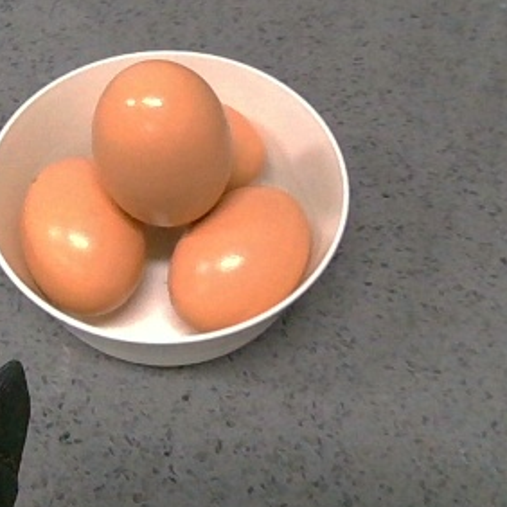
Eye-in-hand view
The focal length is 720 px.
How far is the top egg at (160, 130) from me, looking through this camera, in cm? Approximately 20.4 cm
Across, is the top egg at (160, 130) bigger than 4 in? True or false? False
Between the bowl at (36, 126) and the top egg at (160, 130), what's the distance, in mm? Approximately 67 mm
